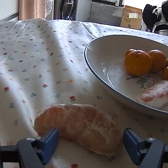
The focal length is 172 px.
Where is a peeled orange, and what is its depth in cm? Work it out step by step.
Position in the image: (78, 128)
Endpoints: (74, 142), (86, 104)
Apparent size = sqrt((86 - 74)^2 + (142 - 104)^2) = 40 px
Physical size: about 3.9 cm
Depth = focal length * physical size / apparent size = 172 * 3.9 / 40 = 16.8 cm
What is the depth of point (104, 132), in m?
0.15
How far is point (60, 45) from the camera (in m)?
0.30
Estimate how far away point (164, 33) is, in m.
1.09
